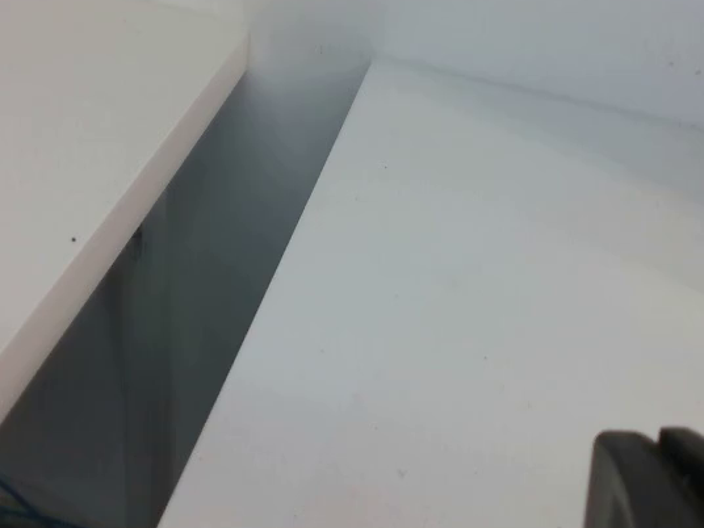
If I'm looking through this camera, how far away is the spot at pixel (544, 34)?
56.3 cm

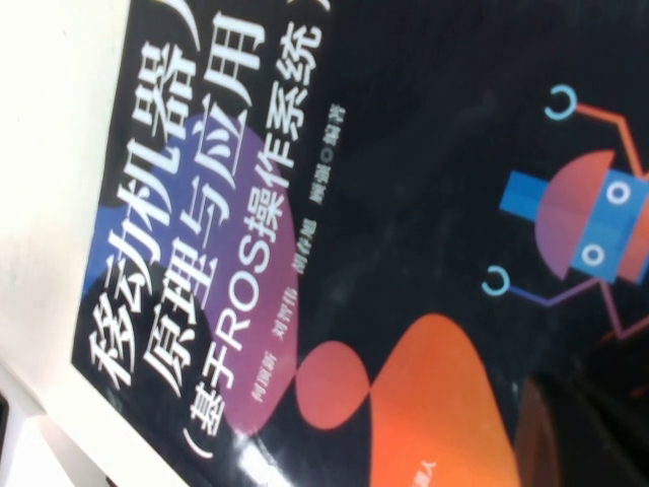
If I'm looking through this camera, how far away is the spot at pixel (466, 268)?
13.3 cm

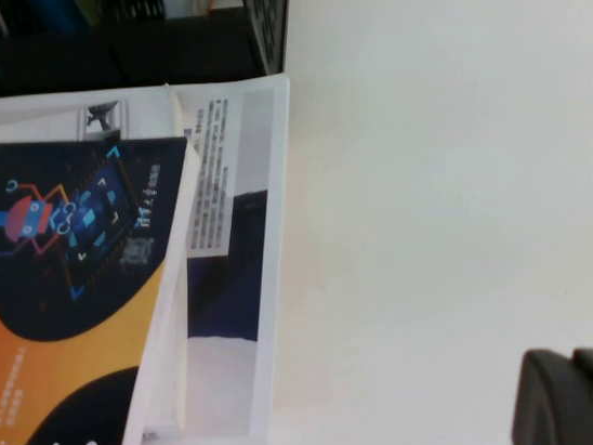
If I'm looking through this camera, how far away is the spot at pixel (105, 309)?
28.5 cm

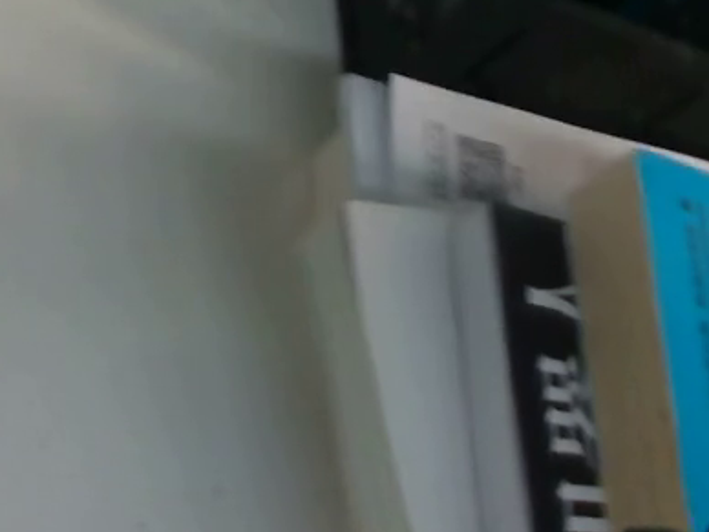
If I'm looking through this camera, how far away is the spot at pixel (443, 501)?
27.6 cm

